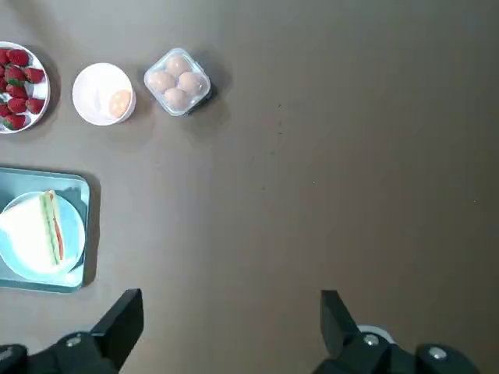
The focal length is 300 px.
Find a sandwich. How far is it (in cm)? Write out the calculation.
Pixel: (32, 222)
Opposite edges: (23, 202), (54, 266)
Apparent size = sqrt((54 - 23)^2 + (266 - 202)^2) = 71 px
Actual size: about 13.7 cm
Depth = focal length * actual size / apparent size = 300 * 13.7 / 71 = 57.9 cm
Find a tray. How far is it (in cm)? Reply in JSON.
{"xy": [18, 182], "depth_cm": 63.0}
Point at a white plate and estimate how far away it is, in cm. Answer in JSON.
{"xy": [40, 89], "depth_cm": 61.6}
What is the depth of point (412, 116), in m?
0.593
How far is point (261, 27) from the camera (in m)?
0.598
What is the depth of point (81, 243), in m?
0.615
